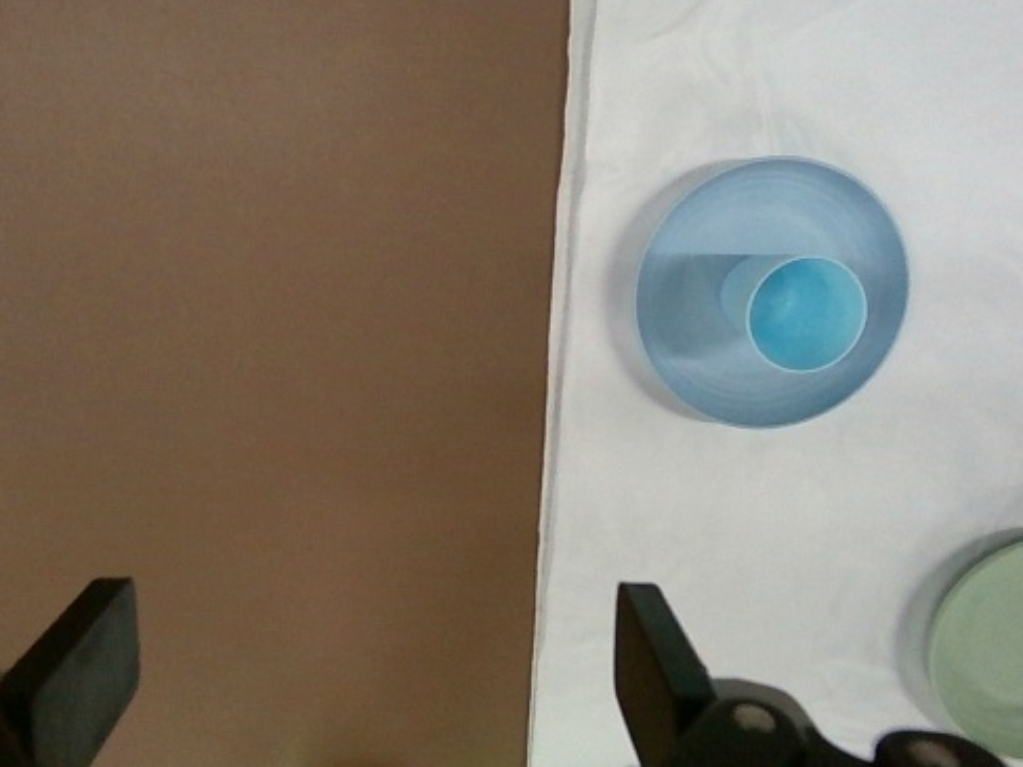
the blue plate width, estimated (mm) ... 197
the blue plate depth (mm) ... 585
